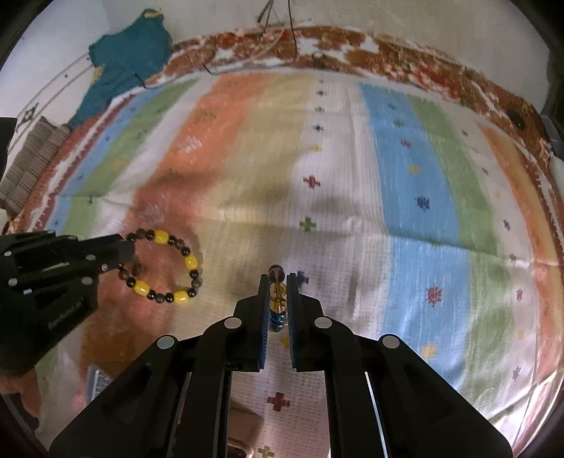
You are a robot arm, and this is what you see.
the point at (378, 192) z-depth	0.235 m.
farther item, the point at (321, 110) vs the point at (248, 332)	The point at (321, 110).
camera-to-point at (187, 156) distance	0.285 m.
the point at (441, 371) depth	0.136 m.
